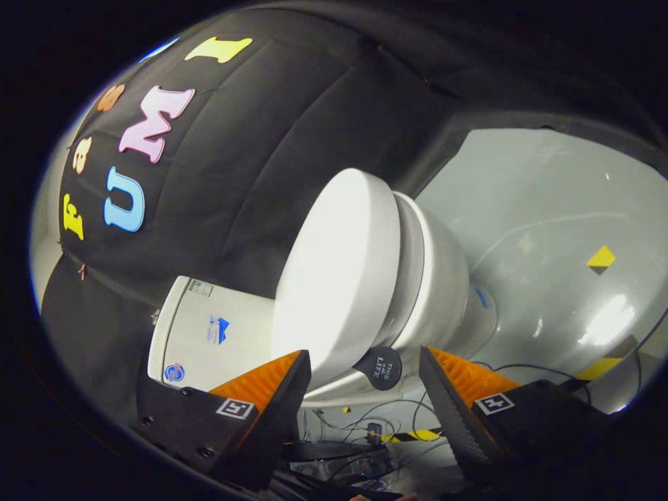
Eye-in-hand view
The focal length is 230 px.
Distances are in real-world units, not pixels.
The spot at pixel <523, 365> is how far from the spot at pixel <380, 136>?
=> 0.952m.
Give me the range from the camera to the spot at pixel <380, 136>.
=> 0.750m.
Where along the depth axis is the spot at pixel <417, 162>, counting from the camera?
=> 0.849m.
In terms of distance to the camera, which is greater: the spot at pixel <523, 365> or the spot at pixel <378, 101>?
=> The spot at pixel <378, 101>.
